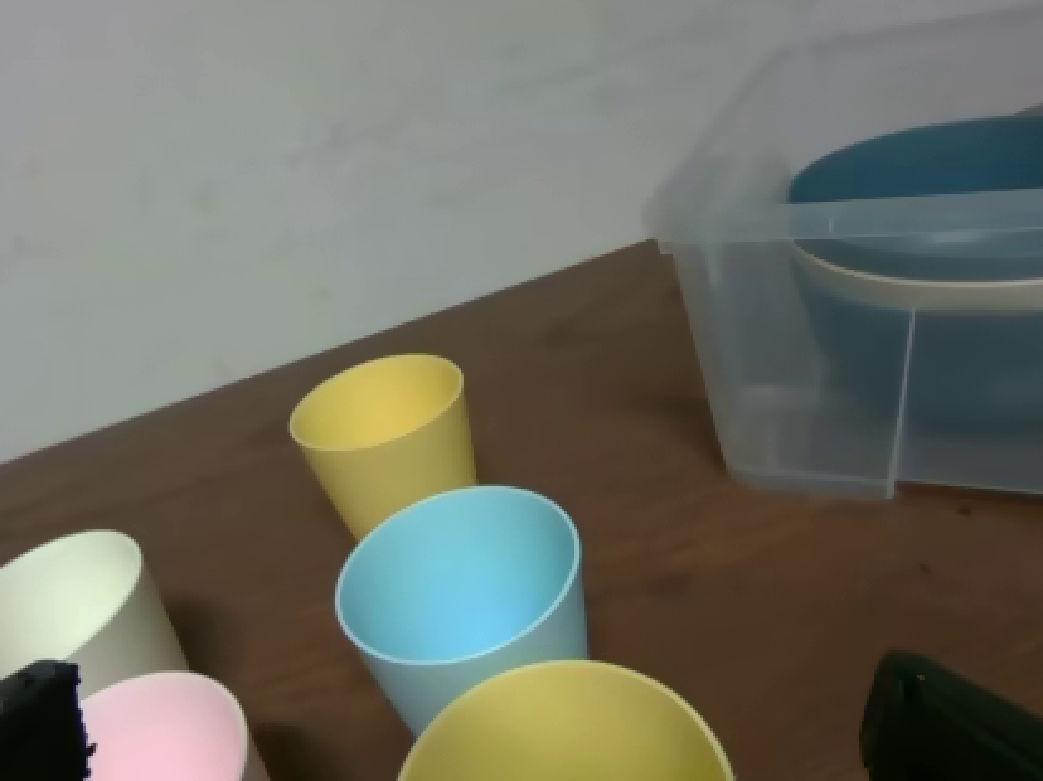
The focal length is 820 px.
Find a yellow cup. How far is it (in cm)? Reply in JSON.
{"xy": [565, 769], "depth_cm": 21.4}
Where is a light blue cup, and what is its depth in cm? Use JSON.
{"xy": [459, 598], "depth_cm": 29.6}
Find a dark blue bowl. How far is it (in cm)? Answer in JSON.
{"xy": [1001, 366], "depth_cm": 28.7}
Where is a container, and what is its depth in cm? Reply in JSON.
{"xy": [951, 215], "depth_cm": 25.7}
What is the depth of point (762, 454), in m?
0.36
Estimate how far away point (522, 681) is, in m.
0.21
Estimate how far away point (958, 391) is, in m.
0.30
